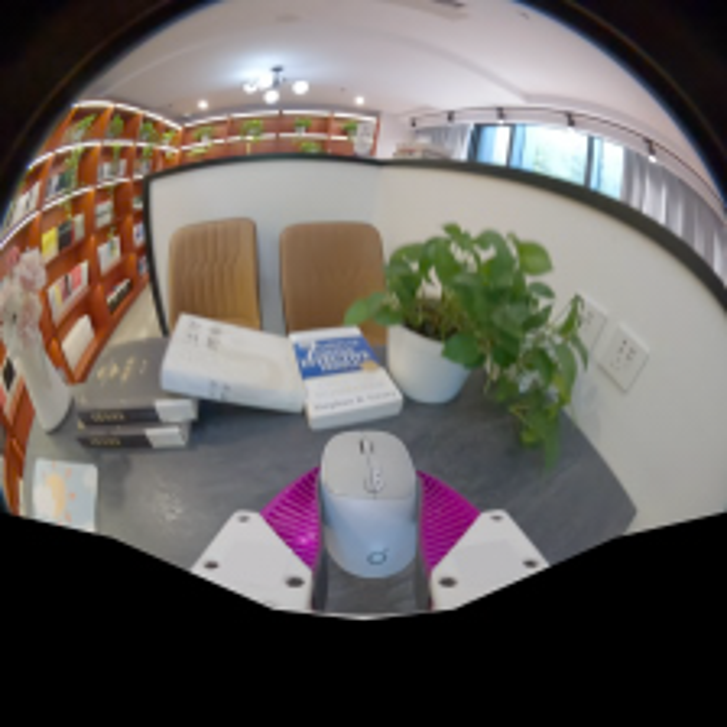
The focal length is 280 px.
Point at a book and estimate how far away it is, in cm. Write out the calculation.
Location: (345, 381)
Edge pixels: (306, 382), (379, 366)
Span in the image = √((379 - 306)² + (382 - 366)²) = 75 px
Physical span ≈ 12.3 cm
Depth = focal length × physical span / span in the image = 280 × 12.3 / 75 = 45.9 cm
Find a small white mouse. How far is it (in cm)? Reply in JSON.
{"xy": [368, 485], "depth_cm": 12.3}
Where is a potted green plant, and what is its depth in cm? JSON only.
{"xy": [459, 296], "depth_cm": 29.0}
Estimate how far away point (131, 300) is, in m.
2.256
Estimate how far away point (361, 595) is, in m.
0.217
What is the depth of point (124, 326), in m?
2.009
